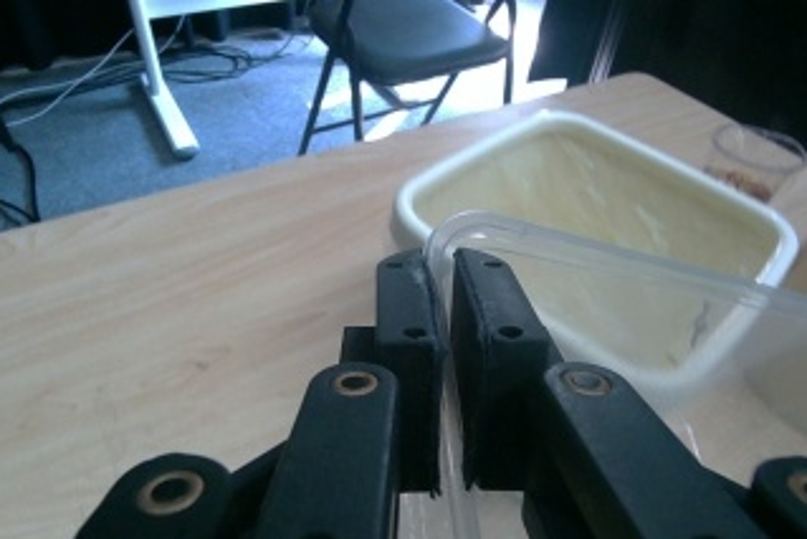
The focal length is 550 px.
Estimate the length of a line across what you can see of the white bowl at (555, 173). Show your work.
True size: about 18.0 cm
Edge pixels: (426, 172), (773, 210)
Apparent size = sqrt((773 - 426)^2 + (210 - 172)^2) = 349 px
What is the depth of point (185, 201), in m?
0.488
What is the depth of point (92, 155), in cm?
155.5
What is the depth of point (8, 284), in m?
0.409
